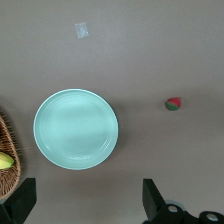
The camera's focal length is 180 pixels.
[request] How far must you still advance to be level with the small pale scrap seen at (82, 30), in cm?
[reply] Looks like 25.4 cm.
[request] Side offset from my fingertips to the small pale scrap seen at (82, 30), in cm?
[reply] About 3.3 cm left.
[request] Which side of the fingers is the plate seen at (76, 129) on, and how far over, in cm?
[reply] Close to 5.1 cm left.
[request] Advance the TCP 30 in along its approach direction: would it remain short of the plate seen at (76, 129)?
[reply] no
